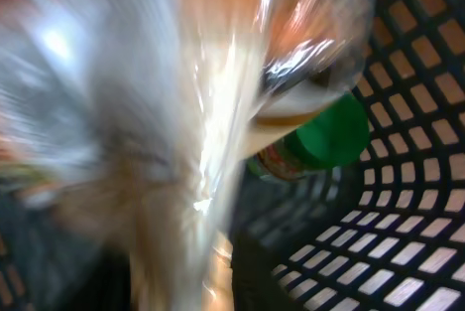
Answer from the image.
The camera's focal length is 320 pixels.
How far is the basket at (393, 223) from the end effector fingertips? A rough figure will do. Tell me briefly.
Answer: From the fingertips, the distance to the basket at (393, 223) comes to 26 centimeters.
